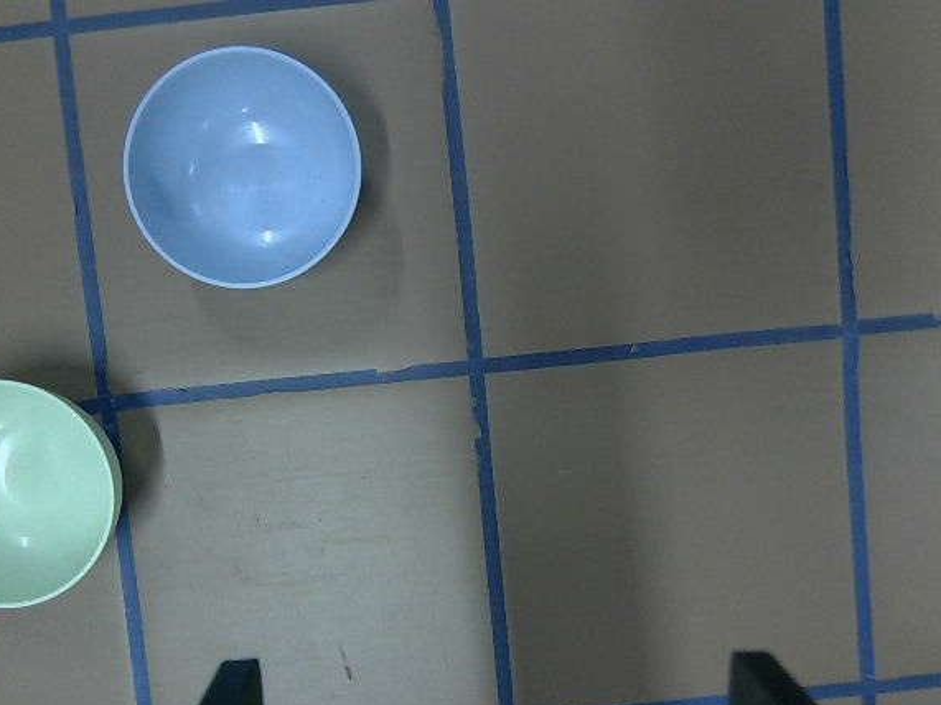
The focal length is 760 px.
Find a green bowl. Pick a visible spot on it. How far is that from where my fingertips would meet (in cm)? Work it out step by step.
Where the fingertips would meet: at (490, 672), depth ≈ 16.0 cm
Green bowl: at (9, 494), depth ≈ 49.5 cm
Forward = object depth - fingertip depth = 49.5 - 16.0 = 33.5 cm
Right of the fingertips ≈ -28.6 cm
Down from the fingertips ≈ 0.5 cm
Total distance = √(forward² + right² + down²) = √(33.5² + (-28.6)² + 0.5²) = 44.1 cm
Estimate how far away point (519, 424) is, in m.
0.498
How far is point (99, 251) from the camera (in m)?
0.493
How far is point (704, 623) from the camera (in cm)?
50.5
